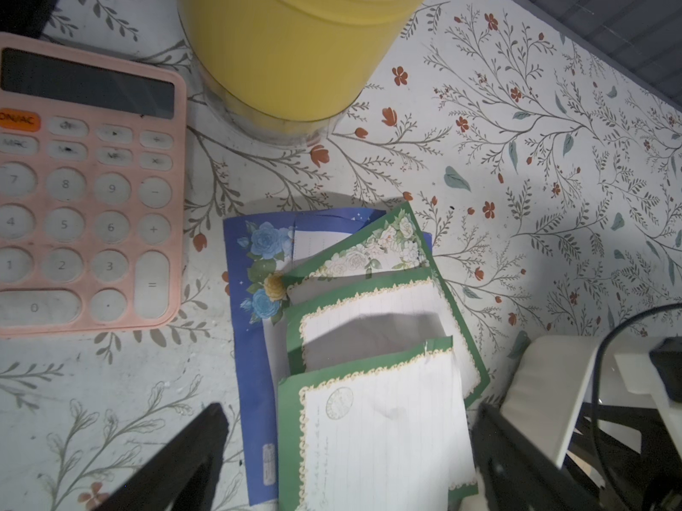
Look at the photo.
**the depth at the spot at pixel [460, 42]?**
0.278 metres

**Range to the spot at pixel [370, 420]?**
0.181 metres

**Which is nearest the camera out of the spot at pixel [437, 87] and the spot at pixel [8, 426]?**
The spot at pixel [8, 426]

